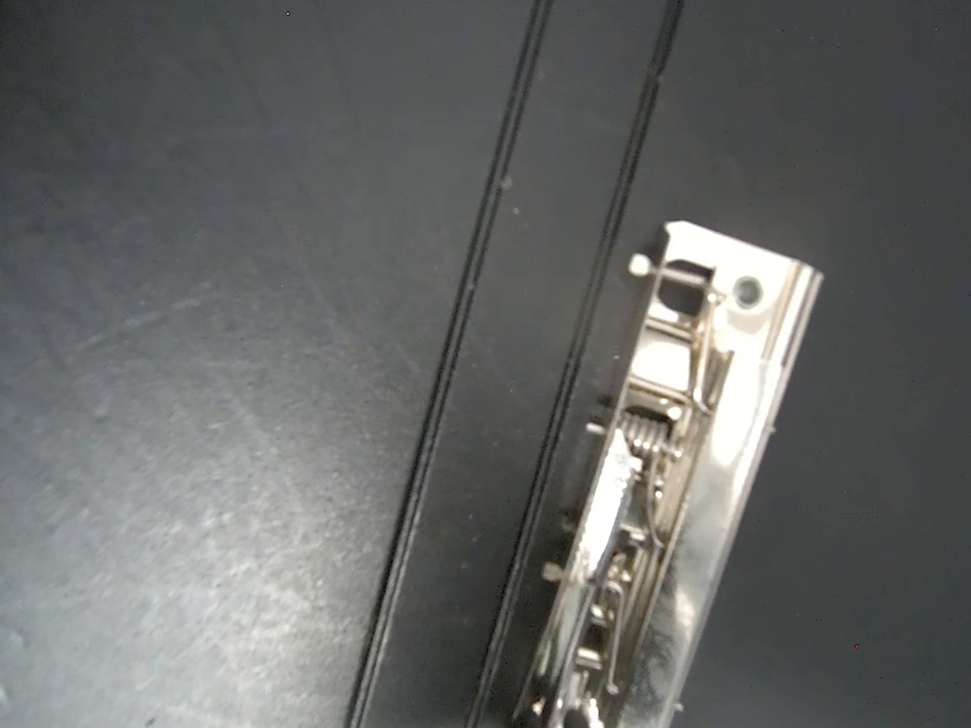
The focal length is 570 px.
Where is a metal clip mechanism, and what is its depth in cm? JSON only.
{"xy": [686, 429], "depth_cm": 9.8}
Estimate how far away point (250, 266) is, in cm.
8.8
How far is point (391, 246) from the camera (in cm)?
9.0
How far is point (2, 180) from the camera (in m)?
0.082
